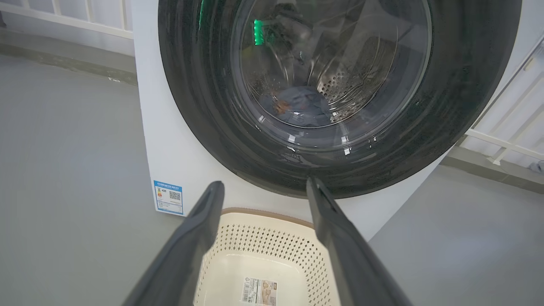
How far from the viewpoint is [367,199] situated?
1.497 feet

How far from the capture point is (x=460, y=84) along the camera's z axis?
0.269 m

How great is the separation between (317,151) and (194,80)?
0.237 meters

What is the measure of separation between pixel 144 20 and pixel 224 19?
0.128m

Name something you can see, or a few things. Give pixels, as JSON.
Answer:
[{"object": "clothes", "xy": [300, 104]}]

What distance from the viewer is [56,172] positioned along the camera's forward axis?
57.3cm

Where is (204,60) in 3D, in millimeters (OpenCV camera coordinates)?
(-95, -126, 300)

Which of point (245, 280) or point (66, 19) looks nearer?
point (245, 280)

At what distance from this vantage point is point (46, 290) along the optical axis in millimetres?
370

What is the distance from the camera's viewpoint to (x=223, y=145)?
36.1 centimetres

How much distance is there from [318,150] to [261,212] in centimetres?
20.0

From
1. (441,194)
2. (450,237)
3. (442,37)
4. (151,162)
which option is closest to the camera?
(442,37)

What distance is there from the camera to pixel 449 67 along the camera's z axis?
26.6 centimetres

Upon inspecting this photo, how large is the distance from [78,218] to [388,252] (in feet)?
2.759

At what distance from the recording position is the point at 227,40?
0.972ft

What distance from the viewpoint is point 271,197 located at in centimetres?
47.1

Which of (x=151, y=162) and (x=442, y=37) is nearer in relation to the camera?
(x=442, y=37)

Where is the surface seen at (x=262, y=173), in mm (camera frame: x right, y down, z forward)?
(-14, 48, 390)
